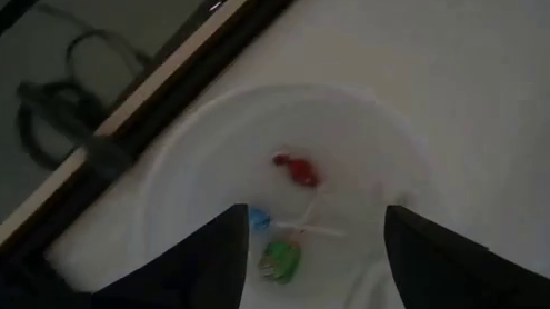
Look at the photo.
The scene depth at the white bucket at pixel column 187, row 169 is 28.7 centimetres.
The difference in camera distance, the spot at pixel column 108, row 38 minus the green-wrapped lollipop at pixel column 281, row 258, is 98.1 centimetres.
The depth of the spot at pixel column 99, row 36 is 125.0 centimetres.
Looking at the spot at pixel column 128, row 36 and the spot at pixel column 247, row 58, the one further back is the spot at pixel column 128, row 36.
